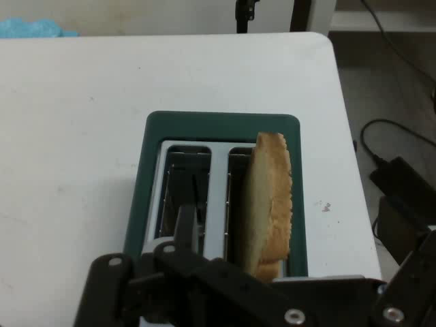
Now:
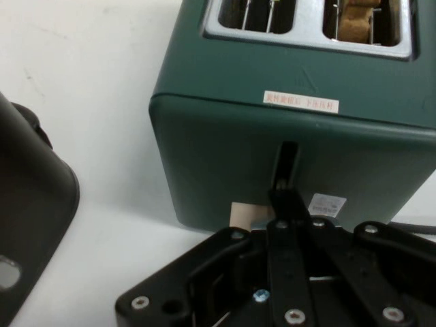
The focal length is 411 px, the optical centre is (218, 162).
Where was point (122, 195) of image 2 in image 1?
out of view
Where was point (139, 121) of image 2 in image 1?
hidden
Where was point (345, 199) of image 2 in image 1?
out of view
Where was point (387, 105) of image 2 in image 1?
out of view
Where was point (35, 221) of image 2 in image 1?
out of view
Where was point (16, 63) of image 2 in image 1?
out of view
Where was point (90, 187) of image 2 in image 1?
out of view
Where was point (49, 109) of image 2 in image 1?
[16, 301]
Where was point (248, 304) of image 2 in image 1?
on the gripper
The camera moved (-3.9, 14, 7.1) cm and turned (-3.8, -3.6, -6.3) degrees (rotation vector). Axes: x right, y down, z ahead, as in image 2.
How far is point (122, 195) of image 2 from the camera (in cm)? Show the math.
Same point in image 1: out of view, so can't triangulate
Depth by eye ≈ 33.2 cm
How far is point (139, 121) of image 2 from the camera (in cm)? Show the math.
Same point in image 1: hidden, so can't triangulate
Depth by eye ≈ 36.7 cm
